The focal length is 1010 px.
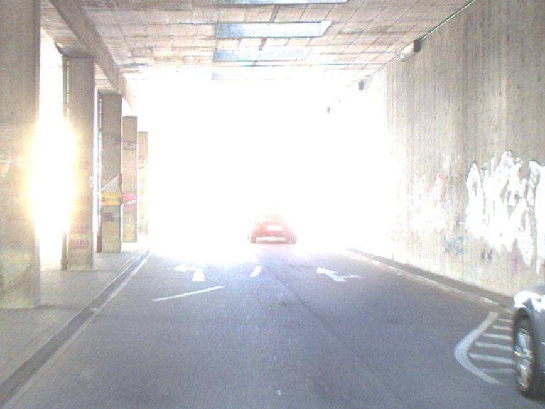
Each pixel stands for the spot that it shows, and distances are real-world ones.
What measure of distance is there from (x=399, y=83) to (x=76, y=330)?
15.5 metres

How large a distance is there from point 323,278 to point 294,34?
5236mm

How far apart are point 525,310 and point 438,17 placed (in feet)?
41.2

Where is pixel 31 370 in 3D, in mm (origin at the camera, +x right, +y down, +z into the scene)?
(-2115, 1389, 8829)

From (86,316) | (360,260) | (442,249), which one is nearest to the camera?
(86,316)

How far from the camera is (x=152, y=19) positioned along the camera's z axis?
64.0ft

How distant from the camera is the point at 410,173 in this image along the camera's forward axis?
24212mm

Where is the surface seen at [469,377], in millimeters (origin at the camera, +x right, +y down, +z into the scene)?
(1749, 1462, 9103)

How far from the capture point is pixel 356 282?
19.6m

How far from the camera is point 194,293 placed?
16892mm

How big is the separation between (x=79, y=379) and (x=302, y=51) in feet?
60.3

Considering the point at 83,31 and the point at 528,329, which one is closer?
the point at 528,329

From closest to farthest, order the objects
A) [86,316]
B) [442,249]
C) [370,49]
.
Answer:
[86,316]
[442,249]
[370,49]

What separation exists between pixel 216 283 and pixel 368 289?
2.85 meters

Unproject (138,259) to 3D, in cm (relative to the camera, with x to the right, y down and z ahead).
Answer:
(-323, 126, 2431)

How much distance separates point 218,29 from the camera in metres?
22.1

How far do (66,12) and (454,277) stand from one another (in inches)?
352

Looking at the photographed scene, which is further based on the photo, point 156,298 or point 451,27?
point 451,27

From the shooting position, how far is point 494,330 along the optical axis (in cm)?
1256

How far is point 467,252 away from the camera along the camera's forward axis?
19.1m

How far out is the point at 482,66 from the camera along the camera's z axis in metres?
18.1

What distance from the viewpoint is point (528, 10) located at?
15.6m

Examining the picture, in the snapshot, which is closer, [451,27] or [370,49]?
[451,27]
